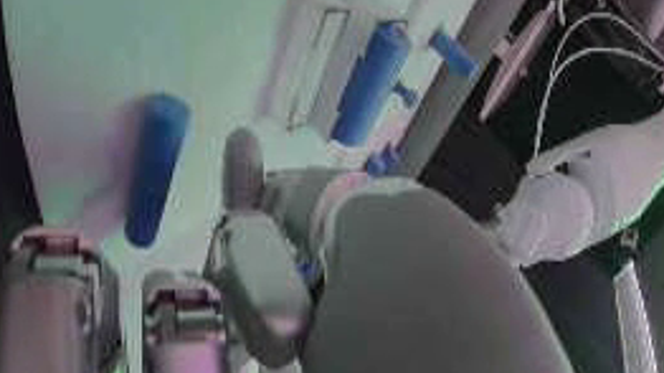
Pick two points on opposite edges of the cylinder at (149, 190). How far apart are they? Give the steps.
Physical size: about 5.3 cm
Endpoints: (138, 247), (168, 96)
Size in the image = sqrt((168 - 138)^2 + (247 - 96)^2) = 154 px
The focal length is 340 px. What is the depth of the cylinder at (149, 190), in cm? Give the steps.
Distance from the camera = focal length * physical size / size in the image = 340 * 5.3 / 154 = 11.7 cm
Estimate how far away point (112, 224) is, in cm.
12.8
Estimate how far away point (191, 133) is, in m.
0.135
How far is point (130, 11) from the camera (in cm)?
8.2
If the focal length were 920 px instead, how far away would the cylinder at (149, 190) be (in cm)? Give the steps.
Distance from the camera = focal length * physical size / size in the image = 920 * 5.3 / 154 = 31.7 cm
